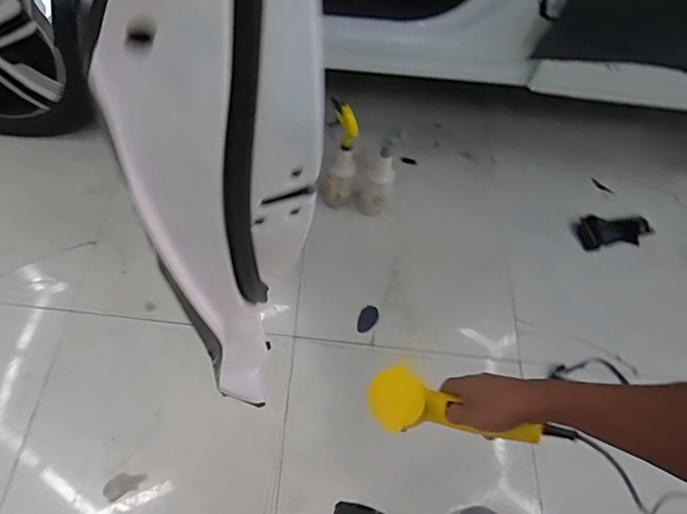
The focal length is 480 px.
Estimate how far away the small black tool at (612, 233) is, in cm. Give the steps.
Opposite edges: (574, 234), (650, 224)
True size across the line of sight ≈ 23.2 cm
Size in pixels = √((650 - 574)² + (234 - 224)²) = 77 px
Distance = focal length · true size / size in pixels = 480 · 23.2 / 77 = 144.6 cm
